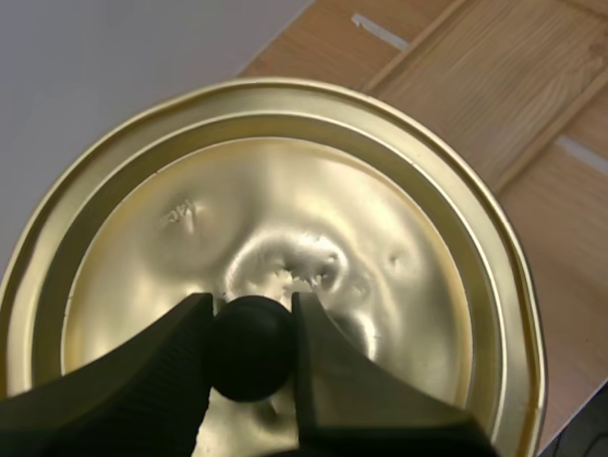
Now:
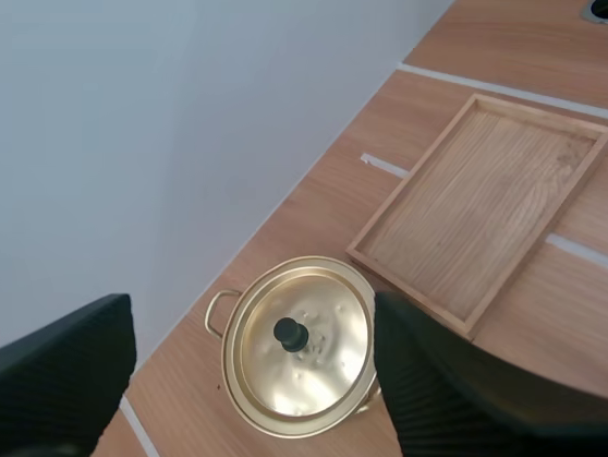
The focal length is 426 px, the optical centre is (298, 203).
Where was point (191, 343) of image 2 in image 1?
hidden
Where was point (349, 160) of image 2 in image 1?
[336, 20]
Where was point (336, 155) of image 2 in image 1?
[322, 12]
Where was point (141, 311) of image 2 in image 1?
hidden
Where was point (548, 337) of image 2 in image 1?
[538, 248]
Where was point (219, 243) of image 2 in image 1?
hidden
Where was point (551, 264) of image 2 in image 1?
[557, 170]
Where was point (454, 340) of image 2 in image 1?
on the gripper
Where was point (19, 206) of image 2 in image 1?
out of view
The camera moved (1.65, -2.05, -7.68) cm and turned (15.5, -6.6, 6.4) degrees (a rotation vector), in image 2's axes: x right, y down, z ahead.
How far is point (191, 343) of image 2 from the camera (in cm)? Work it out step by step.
Same point in image 1: hidden, so can't triangulate
Depth by eye: about 53.8 cm
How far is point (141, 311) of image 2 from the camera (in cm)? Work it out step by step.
Same point in image 1: hidden, so can't triangulate
Depth by eye: about 51.6 cm
